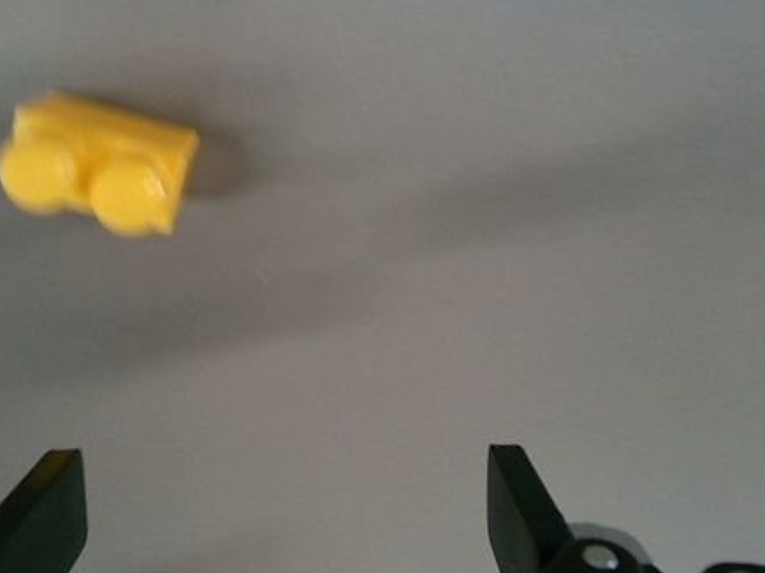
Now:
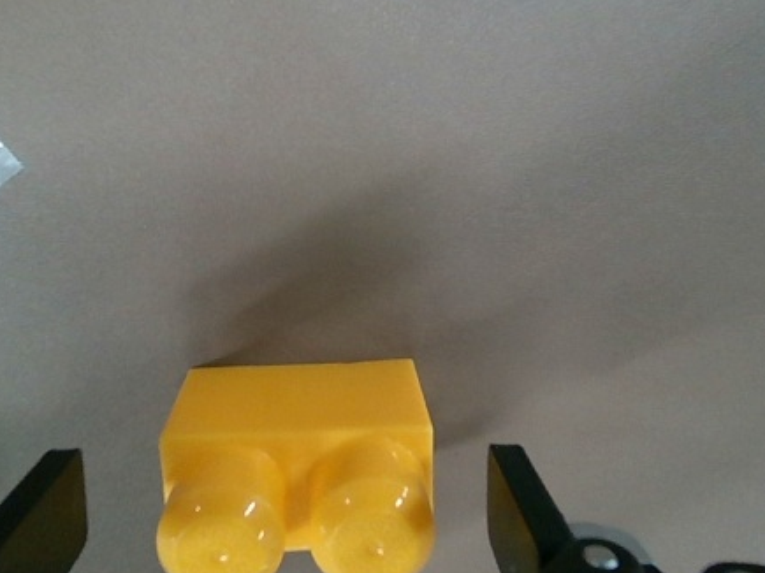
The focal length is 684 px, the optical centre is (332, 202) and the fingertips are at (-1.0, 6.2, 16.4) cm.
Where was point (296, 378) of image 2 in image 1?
[118, 115]
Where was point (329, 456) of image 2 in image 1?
[119, 152]
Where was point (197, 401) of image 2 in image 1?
[49, 103]
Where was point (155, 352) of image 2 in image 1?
[32, 71]
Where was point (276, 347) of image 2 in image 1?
[113, 96]
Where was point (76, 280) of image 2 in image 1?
out of view
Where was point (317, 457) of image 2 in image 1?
[111, 153]
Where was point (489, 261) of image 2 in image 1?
[268, 88]
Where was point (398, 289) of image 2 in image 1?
[206, 90]
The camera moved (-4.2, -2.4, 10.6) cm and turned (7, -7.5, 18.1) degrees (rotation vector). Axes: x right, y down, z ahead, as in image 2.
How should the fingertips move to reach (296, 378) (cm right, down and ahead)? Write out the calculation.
Match in image 1: (118, 115)
Lens distortion: small
With the camera's turn undone = (118, 115) rotated by (-7, 7.5, -18.1) degrees = (209, 254)
Parallax in y = 254 - 378 = -124 px
Pixels from centre = 254 - 202 = 52 px
Depth = (focal length * move down - pixels from centre * move ahead) / parallax = (684 * (-2.4) - 52 * 10.6) / (-124) = (-1641.6 - 551.2) / (-124) = -2192.8 / (-124) = 17.7 cm
Right of the camera = (x - centre x) * depth / focal length = (296 - 332) * 17.7 / 684 = -0.9 cm
Down from the camera = (y - centre y) * depth / focal length = (378 - 202) * 17.7 / 684 = 4.6 cm
Offset = (right, down, depth) - fingertips = (-0.9, 4.6, 17.7) - (-1.0, 6.2, 16.4) = (0.1, -1.6, 1.3) cm
Between the fingers? maybe
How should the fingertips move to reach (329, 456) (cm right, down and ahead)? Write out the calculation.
Match in image 1: (119, 152)
Lens distortion: small
With the camera's turn undone = (119, 152) rotated by (-7, 7.5, -18.1) degrees = (220, 288)
Parallax in y = 288 - 456 = -168 px
Pixels from centre = 288 - 202 = 86 px
Depth = (focal length * move down - pixels from centre * move ahead) / parallax = (684 * (-2.4) - 86 * 10.6) / (-168) = (-1641.6 - 911.6) / (-168) = -2553.2 / (-168) = 15.2 cm
Right of the camera = (x - centre x) * depth / focal length = (329 - 332) * 15.2 / 684 = -0.1 cm
Down from the camera = (y - centre y) * depth / focal length = (456 - 202) * 15.2 / 684 = 5.6 cm
Offset = (right, down, depth) - fingertips = (-0.1, 5.6, 15.2) - (-1.0, 6.2, 16.4) = (0.9, -0.6, -1.2) cm
Between the fingers? yes
